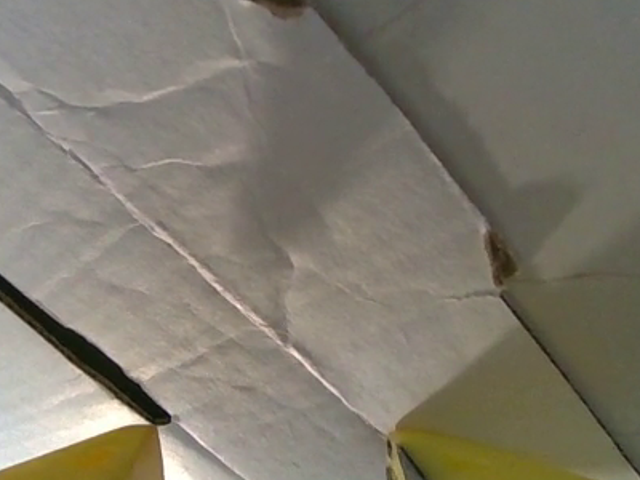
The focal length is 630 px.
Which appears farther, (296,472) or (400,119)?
(296,472)

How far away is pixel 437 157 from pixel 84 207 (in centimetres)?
5.0

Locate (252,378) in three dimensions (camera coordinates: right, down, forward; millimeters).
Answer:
(-11, 21, 98)

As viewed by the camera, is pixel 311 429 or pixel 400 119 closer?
pixel 400 119

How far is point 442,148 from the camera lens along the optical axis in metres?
0.06

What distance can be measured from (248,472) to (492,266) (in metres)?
0.07

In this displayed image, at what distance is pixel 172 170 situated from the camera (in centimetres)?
7.6

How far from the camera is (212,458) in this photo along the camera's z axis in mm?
118

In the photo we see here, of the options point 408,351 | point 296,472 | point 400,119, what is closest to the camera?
point 400,119

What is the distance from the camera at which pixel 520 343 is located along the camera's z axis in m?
0.07

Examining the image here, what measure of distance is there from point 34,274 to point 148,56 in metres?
0.05

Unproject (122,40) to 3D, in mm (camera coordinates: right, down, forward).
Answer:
(-21, -22, 66)

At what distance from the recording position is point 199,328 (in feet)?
0.31

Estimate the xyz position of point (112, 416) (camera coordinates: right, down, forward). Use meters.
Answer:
(-0.041, 0.035, 0.121)

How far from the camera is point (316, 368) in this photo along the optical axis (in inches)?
3.58

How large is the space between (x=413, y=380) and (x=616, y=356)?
0.98 inches

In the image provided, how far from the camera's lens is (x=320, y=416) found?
0.10m

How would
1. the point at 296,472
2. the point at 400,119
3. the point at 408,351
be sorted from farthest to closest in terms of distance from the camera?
the point at 296,472 → the point at 408,351 → the point at 400,119

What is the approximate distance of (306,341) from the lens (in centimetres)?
8.8

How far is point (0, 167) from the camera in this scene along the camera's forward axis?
0.281 ft

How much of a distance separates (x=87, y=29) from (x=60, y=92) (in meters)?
0.01
